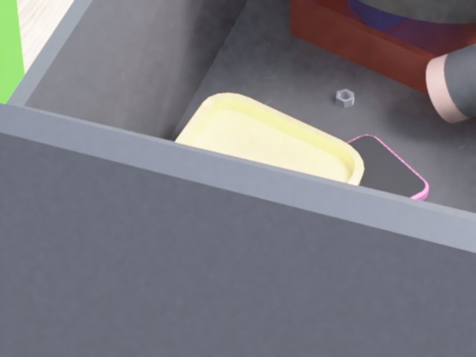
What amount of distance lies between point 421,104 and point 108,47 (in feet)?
0.991

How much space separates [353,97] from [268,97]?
0.212 feet

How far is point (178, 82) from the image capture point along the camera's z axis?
1441 mm

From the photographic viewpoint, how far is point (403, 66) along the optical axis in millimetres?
1485

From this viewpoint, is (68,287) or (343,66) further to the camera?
(343,66)

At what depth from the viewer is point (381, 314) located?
96.3 cm

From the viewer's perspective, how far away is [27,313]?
1.064 m

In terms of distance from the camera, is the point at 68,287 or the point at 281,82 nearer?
the point at 68,287

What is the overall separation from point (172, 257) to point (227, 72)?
53.2cm

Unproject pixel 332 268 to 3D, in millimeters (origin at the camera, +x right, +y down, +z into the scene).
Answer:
(46, 44, 954)

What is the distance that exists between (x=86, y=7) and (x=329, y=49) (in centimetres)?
34.4

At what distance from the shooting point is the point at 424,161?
1.435 m

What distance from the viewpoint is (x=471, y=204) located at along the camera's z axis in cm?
140.2

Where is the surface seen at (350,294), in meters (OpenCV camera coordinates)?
(0.055, 0.057, 0.962)

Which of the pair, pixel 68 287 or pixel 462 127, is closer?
pixel 68 287

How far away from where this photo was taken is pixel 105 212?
986mm

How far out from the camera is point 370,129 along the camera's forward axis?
1.461 metres

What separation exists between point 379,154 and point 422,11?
0.108m

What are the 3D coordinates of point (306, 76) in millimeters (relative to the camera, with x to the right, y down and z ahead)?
(53, -78, 1504)

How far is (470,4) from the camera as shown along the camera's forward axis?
4.573 ft

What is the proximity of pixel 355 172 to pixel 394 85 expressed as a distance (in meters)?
0.128
